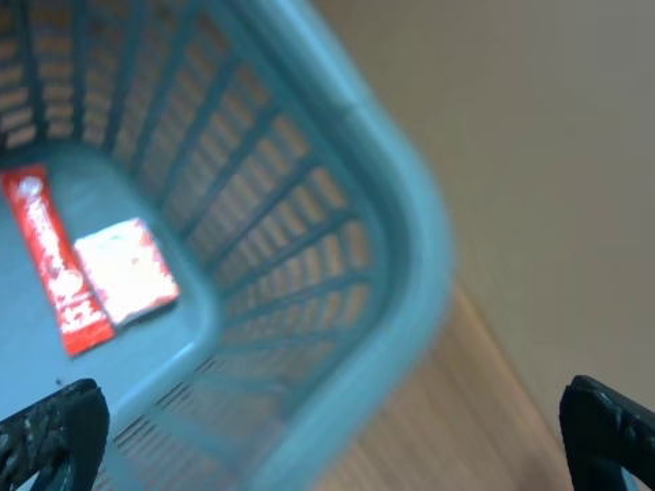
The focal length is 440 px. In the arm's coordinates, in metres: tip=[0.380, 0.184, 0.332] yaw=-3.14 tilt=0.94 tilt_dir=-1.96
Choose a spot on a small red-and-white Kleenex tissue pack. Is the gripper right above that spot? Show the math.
Small red-and-white Kleenex tissue pack: pixel (127, 273)
Spot straight below the gripper: (156, 414)
Offset right in the picture ≈ -0.037 m
Offset up in the picture ≈ 0.106 m
Picture right, in the arm's axes = (cos(yaw), sin(yaw)) = (cos(-3.14), sin(-3.14)) = (-1.000, -0.002)
Picture up, in the arm's axes = (-sin(yaw), cos(yaw)) = (0.002, -1.000)
Move = offset right × picture right + offset up × picture up = -0.037 × (-1.000, -0.002) + 0.106 × (0.002, -1.000) = (0.037, -0.106) m
New position = tip + move = (0.380, 0.184) + (0.037, -0.106) = (0.417, 0.078) m
Distance to move = √(0.037² + (-0.106)²) = 0.112 m
Lined up (within 0.02 m)? 0.112 ≥ 0.02, so no
